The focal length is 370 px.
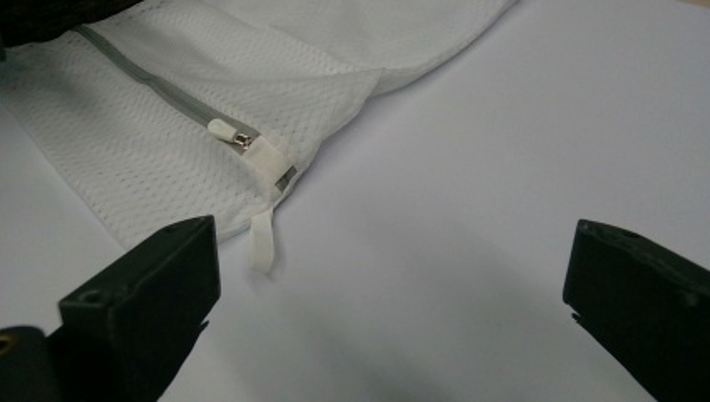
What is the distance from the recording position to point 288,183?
201 millimetres

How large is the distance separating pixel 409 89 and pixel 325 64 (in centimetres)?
6.6

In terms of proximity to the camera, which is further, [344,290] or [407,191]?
[407,191]

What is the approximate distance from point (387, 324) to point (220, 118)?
0.520ft

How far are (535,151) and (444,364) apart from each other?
0.438ft

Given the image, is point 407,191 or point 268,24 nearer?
point 407,191

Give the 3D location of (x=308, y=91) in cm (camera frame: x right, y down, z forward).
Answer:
(-2.9, -6.9, 23.0)

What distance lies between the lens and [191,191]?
0.208 m

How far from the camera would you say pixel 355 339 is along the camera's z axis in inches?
6.03

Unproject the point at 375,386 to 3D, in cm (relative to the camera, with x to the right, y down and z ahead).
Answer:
(0.8, 7.2, 14.2)

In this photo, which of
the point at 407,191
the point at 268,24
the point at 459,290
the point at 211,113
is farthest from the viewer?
the point at 268,24

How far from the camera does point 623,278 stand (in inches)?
2.88

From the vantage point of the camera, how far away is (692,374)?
0.061 meters

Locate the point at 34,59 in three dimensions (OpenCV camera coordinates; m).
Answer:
(-0.268, -0.118, 0.303)

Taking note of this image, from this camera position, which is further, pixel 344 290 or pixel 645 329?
pixel 344 290

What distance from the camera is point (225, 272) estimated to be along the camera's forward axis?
17.6 centimetres

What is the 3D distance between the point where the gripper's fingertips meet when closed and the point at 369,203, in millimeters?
83

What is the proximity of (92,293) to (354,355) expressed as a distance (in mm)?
111

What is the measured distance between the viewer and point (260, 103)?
8.70 inches

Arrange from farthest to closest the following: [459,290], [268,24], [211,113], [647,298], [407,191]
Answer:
1. [268,24]
2. [211,113]
3. [407,191]
4. [459,290]
5. [647,298]

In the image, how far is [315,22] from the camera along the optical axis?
0.313 meters

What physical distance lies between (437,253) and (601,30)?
0.246 m

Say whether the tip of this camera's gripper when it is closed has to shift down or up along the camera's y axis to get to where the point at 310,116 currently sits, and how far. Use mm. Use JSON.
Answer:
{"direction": "up", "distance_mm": 56}

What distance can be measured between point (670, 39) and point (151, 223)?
378 millimetres

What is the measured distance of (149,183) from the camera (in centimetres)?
21.3

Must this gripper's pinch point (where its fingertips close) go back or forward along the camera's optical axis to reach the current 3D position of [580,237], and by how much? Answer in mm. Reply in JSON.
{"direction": "back", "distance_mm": 29}

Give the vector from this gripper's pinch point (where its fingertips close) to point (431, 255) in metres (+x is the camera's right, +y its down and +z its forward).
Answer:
(0.028, 0.020, 0.062)
